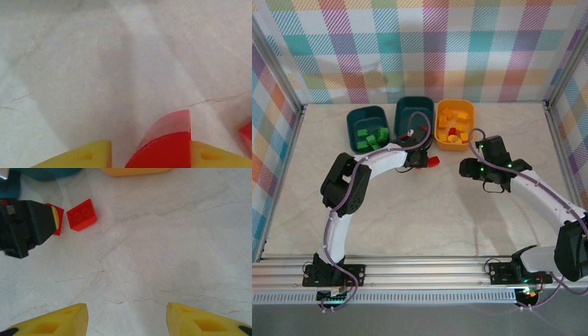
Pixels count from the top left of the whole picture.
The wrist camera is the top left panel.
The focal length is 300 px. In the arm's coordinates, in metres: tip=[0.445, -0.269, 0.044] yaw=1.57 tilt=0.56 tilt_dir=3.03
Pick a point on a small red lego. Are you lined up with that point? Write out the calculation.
Small red lego: pixel (162, 164)
Going straight down, the gripper lands at: (148, 157)
Offset right in the picture ≈ 0.003 m
Offset up in the picture ≈ 0.003 m
Picture right, in the arm's axes = (cos(yaw), sin(yaw)) = (cos(1.57), sin(1.57)) = (0.001, 1.000)
Picture up, in the arm's axes = (-sin(yaw), cos(yaw)) = (-1.000, 0.001)
Move = offset right * picture right + offset up * picture up = 0.003 * (0.001, 1.000) + 0.003 * (-1.000, 0.001) = (-0.003, 0.003) m
Target = tip + move = (0.445, -0.269) + (-0.003, 0.003) = (0.442, -0.266) m
Distance to move = sqrt((-0.003)^2 + 0.003^2) = 0.004 m
Lined up (within 0.02 m)? 0.004 < 0.02, so yes
